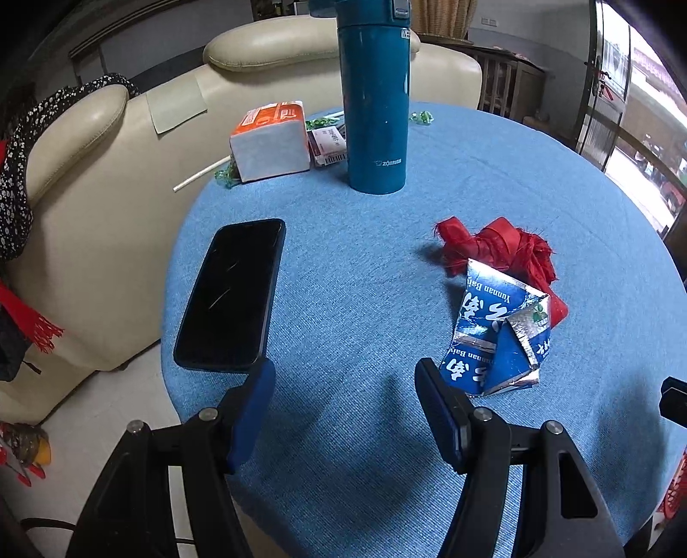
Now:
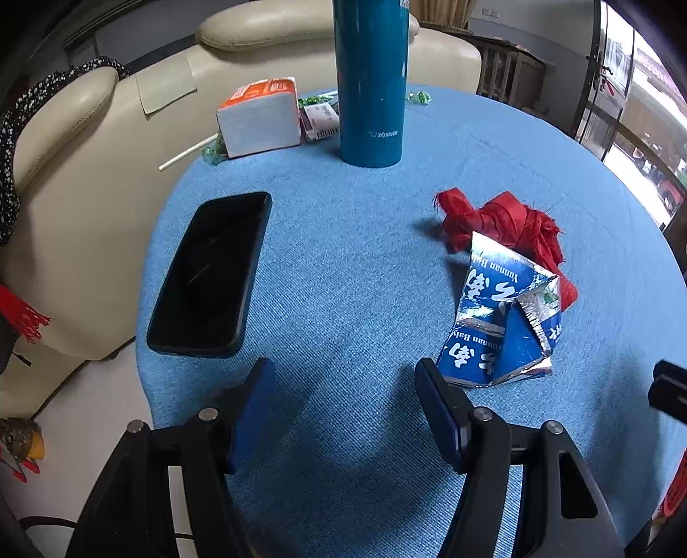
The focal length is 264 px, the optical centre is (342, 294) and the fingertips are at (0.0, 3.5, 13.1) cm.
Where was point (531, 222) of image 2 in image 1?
[524, 246]
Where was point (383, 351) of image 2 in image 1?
[388, 366]
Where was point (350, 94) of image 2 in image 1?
[356, 121]
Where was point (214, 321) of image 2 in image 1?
[237, 340]
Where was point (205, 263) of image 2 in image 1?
[226, 287]
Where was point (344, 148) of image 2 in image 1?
[351, 174]
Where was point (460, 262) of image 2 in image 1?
[458, 284]
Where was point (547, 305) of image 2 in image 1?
[535, 323]
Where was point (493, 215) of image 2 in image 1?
[488, 241]
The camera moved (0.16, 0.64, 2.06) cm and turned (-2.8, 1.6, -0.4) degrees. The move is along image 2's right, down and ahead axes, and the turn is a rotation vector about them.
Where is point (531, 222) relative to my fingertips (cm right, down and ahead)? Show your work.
In image 1: (524, 246)
Lens distortion: too large to triangulate
Estimated depth ≈ 14.4 cm
Right of the camera ≈ 13.1 cm
Down from the camera ≈ -5.0 cm
From the fingertips = (right, down, depth) - fingertips = (13.1, -5.0, 14.4) - (0.0, 3.5, 13.1) = (13.1, -8.5, 1.3) cm
Would closing now pinch that exact spot? no
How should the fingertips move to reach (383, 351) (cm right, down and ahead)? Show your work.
In image 1: (388, 366)
Lens distortion: small
Corrected for the turn = (388, 366) rotated by (2.8, -1.6, 0.4) degrees = (379, 352)
Parallax in x = 379 - 383 = -4 px, too small to triangulate
Estimated depth ≈ 13.7 cm
Right of the camera = (x - centre x) × depth / focal length = (383 - 342) × 13.7 / 264 = 2.1 cm
Down from the camera = (y - centre y) × depth / focal length = (351 - 294) × 13.7 / 264 = 3.0 cm
From the fingertips = (right, down, depth) - fingertips = (2.1, 3.0, 13.7) - (0.0, 3.5, 13.1) = (2.1, -0.5, 0.6) cm
Would closing now pinch that exact spot? maybe
